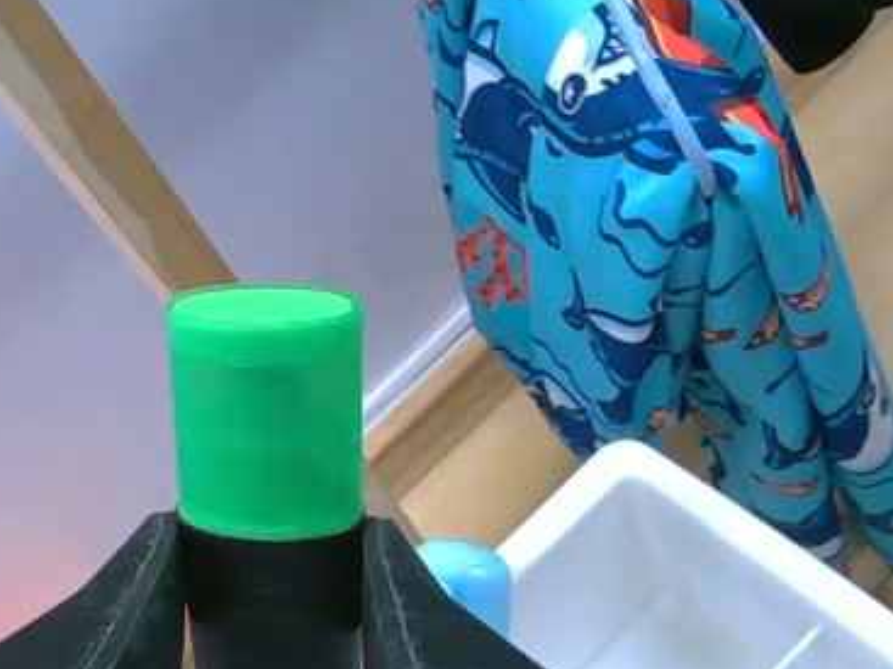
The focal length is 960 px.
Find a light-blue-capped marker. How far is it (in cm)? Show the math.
Position in the image: (470, 572)
Edge pixels: (430, 540), (509, 604)
Apparent span = sqrt((509 - 430)^2 + (604 - 540)^2) = 102 px
Physical span ≈ 2.1 cm
Depth = focal length * physical span / apparent span = 960 * 2.1 / 102 = 19.8 cm
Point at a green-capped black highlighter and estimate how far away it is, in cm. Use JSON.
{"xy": [266, 358], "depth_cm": 12.0}
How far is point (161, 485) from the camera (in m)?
0.59
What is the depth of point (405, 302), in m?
0.63
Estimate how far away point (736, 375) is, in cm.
25.9
